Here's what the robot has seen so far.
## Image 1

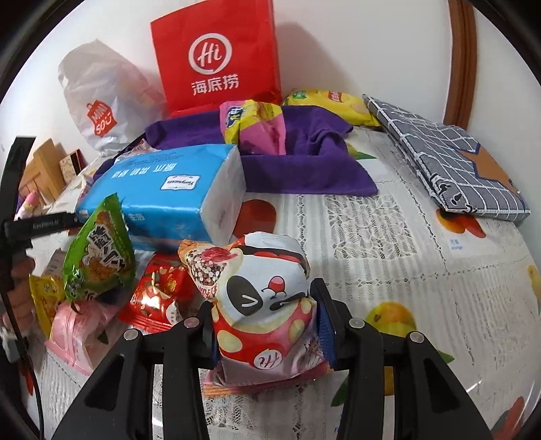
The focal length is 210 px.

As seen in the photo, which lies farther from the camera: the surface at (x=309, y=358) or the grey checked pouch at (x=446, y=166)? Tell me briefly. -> The grey checked pouch at (x=446, y=166), I'd say.
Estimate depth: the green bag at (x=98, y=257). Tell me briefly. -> Somewhere near 3.8in.
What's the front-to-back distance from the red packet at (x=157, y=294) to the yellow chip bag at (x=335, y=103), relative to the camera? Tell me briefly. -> 8.5in more distance.
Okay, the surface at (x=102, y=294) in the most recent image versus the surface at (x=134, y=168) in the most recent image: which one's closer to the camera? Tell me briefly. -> The surface at (x=102, y=294) in the most recent image is closer to the camera.
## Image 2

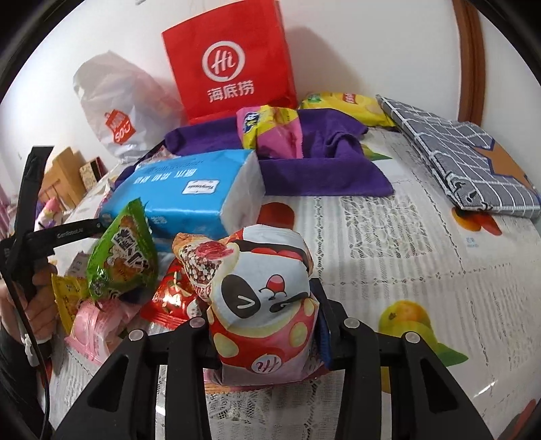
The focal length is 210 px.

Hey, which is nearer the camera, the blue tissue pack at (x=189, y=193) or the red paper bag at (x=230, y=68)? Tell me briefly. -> The blue tissue pack, by the look of it.
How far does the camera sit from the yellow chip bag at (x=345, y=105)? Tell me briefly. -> It's roughly 12.6in from the lens.
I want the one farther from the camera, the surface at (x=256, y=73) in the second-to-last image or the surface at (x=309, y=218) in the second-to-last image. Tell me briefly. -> It's the surface at (x=256, y=73) in the second-to-last image.
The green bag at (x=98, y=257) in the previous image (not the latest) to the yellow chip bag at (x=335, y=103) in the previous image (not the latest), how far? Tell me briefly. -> Just about 16.1in.
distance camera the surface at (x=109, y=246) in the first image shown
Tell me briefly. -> Approximately 4.2in.
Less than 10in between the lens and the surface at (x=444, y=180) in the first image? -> yes
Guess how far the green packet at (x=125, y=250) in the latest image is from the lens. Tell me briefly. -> About 4.7in from the camera.
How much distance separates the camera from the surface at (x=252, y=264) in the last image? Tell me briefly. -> That's 2.9in.
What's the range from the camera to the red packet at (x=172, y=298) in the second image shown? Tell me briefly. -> I'd estimate 4.6in.
